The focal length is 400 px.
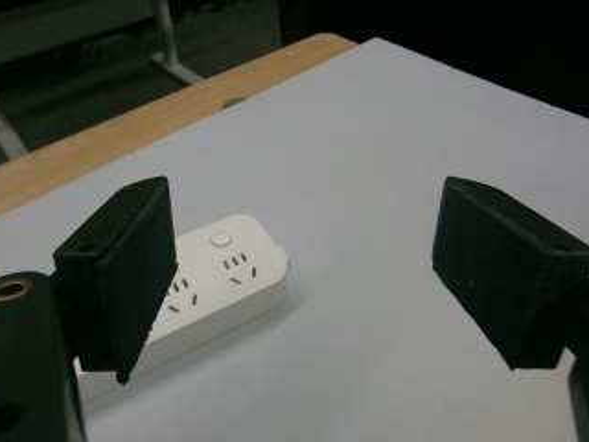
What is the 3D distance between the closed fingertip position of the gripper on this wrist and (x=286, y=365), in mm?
169

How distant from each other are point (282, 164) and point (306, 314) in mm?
164

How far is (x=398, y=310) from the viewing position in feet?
0.94

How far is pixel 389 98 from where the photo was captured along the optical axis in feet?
1.57

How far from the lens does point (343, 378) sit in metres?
0.25

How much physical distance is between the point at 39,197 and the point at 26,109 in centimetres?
154.5

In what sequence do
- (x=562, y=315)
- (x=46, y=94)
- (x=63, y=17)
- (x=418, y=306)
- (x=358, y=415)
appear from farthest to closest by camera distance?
(x=46, y=94) → (x=63, y=17) → (x=418, y=306) → (x=358, y=415) → (x=562, y=315)

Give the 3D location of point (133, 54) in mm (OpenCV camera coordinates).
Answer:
(-785, -812, 1908)

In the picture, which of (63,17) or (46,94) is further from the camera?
(46,94)

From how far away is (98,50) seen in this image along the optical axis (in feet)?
6.33

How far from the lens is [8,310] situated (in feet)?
0.21

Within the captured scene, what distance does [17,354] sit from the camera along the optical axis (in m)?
0.05

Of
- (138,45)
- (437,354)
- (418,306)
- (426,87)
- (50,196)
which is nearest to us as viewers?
(437,354)

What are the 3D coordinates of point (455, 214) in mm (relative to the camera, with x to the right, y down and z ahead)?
(41, -2, 103)

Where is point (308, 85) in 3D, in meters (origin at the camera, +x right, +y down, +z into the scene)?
(0.017, -0.167, 0.495)

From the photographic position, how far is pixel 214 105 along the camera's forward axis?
1.593ft

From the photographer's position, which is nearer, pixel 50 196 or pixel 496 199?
pixel 496 199

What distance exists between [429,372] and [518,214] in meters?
0.20

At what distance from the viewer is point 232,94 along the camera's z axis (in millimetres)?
504

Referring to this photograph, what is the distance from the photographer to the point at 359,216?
1.141 ft

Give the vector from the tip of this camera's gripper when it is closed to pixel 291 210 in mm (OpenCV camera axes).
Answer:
(-8, -11, 237)

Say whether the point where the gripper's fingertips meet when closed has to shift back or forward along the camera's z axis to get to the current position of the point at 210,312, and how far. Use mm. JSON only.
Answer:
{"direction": "forward", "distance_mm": 130}

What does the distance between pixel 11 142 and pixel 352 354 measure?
155.4 centimetres

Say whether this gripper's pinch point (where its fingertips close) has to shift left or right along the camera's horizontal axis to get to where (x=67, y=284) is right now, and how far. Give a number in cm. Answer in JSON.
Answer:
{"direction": "left", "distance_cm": 4.7}

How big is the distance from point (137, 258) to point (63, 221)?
0.29 m

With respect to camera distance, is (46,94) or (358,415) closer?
(358,415)

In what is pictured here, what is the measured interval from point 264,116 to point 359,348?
0.917 ft
